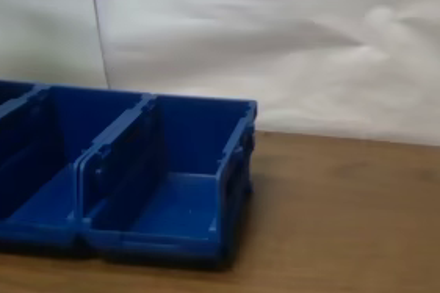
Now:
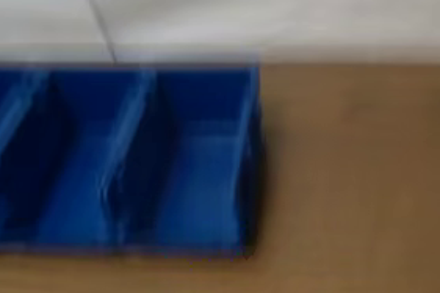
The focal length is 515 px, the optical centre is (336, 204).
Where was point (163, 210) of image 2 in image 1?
[137, 224]
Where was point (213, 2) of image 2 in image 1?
[219, 65]
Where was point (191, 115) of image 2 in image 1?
[182, 149]
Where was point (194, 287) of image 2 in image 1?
[158, 291]
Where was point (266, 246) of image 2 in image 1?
[243, 264]
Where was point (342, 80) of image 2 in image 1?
[332, 150]
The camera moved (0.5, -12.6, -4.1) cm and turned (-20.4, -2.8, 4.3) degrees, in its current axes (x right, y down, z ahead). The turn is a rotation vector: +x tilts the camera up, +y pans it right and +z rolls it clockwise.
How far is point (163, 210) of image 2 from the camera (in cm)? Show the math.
In image 1: (137, 224)
Lens distortion: small
Without the rotation = (137, 224) rotated by (20.4, 2.8, -4.3) degrees = (152, 51)
Parallax in y = 51 − 210 = -159 px
Pixels from centre = 51 − 204 = -153 px
Depth = (focal length × move down − pixels from centre × move ahead) / parallax = (515 × (-12.6) − (-153) × (-4.1)) / (-159) = (-6489 − 627.3) / (-159) = -7116.3 / (-159) = 44.8 cm
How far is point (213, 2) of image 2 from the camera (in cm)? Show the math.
In image 1: (219, 65)
Lens distortion: small
Without the rotation = (219, 65) rotated by (20.4, 2.8, -4.3) degrees = (207, -149)
Parallax in y = -149 − 2 = -151 px
Pixels from centre = -149 − 204 = -353 px
Depth = (focal length × move down − pixels from centre × move ahead) / parallax = (515 × (-12.6) − (-353) × (-4.1)) / (-151) = (-6489 − 1447.3) / (-151) = -7936.3 / (-151) = 52.6 cm
